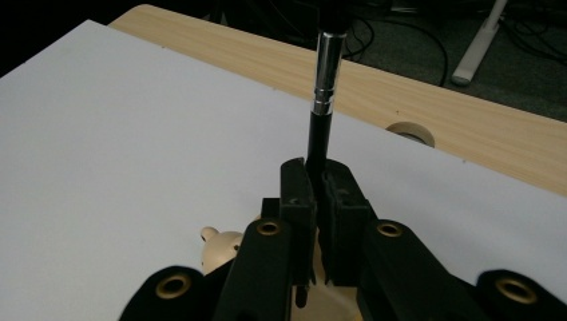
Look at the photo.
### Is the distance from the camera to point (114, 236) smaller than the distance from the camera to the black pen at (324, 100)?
no

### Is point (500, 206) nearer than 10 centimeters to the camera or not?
no

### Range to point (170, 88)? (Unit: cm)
35.7

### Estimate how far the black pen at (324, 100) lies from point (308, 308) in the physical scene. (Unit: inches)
6.4

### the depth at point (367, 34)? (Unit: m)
1.369

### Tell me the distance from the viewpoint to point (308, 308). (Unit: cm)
19.7

